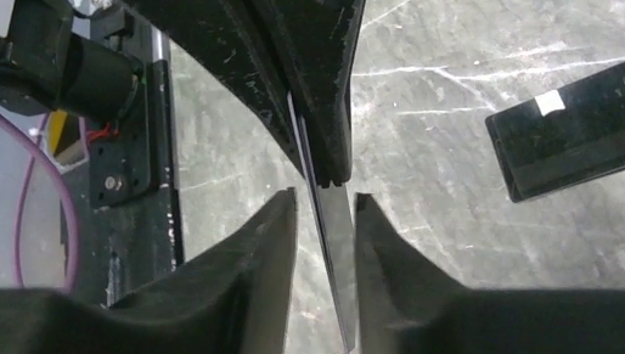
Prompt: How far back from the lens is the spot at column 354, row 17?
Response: 0.093 meters

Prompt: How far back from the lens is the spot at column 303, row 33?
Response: 0.096 meters

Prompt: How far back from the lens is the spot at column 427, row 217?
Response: 0.317 meters

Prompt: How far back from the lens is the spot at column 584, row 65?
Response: 0.286 meters

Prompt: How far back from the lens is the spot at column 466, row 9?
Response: 0.329 meters

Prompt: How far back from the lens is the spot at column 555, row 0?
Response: 0.301 meters

